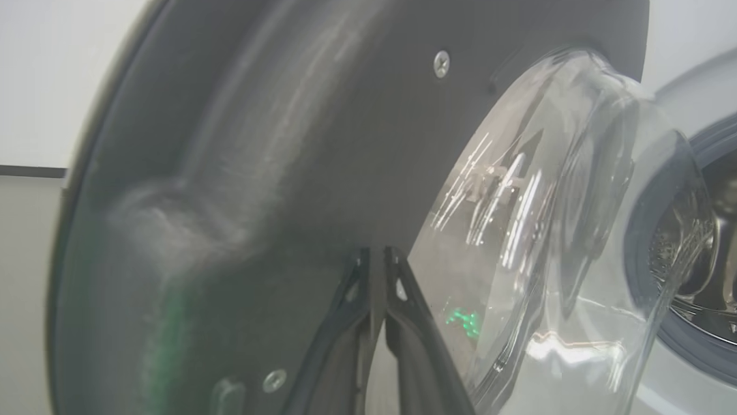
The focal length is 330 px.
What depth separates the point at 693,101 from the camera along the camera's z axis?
32.7cm

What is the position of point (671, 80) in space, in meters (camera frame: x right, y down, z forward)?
(0.322, -0.135, 0.332)

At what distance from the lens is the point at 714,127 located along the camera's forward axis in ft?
1.062

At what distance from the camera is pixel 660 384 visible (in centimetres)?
40.1

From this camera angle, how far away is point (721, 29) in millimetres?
294

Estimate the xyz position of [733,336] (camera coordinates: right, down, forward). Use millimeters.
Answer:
(436, 153, 352)

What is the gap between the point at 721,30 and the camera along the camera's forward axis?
29.5 cm

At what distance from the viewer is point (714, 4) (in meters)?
0.294

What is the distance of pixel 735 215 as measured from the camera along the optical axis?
33.3cm

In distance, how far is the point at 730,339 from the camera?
0.354 meters

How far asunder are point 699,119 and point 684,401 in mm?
355
